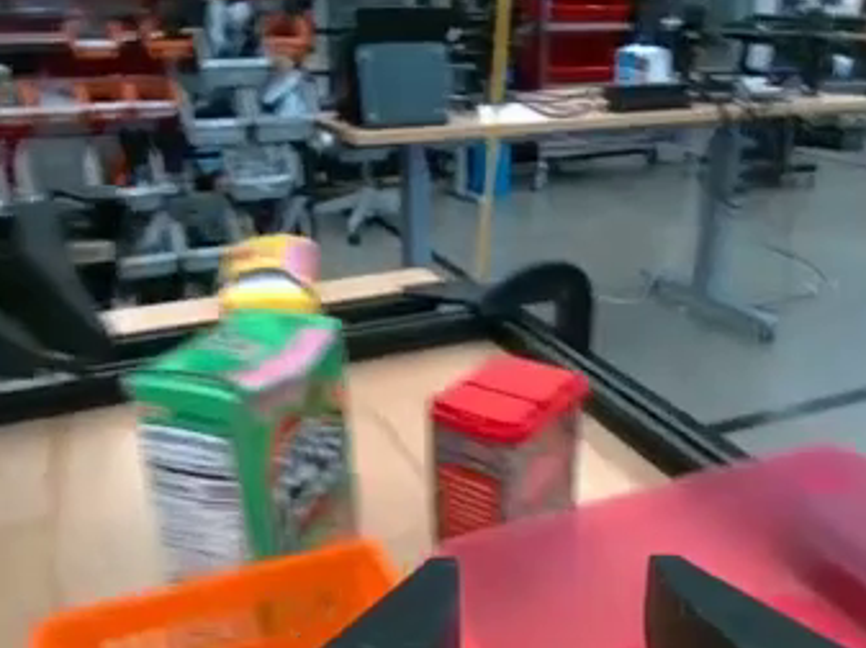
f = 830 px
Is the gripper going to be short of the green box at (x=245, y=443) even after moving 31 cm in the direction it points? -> no
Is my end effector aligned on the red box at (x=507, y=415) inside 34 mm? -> no
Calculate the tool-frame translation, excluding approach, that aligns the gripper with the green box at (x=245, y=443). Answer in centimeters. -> left by 8.2 cm, then down by 3.7 cm
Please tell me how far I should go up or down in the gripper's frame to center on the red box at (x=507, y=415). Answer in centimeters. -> down by 4.6 cm
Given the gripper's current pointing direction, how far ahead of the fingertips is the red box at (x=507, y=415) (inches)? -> approximately 8.3 in
